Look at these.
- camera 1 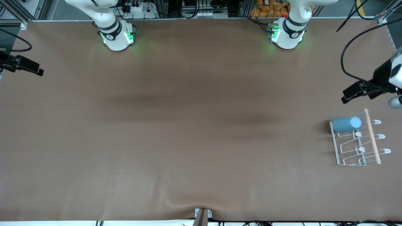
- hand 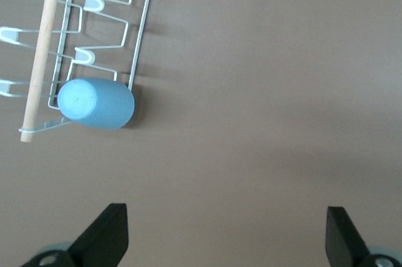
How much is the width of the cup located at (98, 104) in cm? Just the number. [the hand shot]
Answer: 7.0
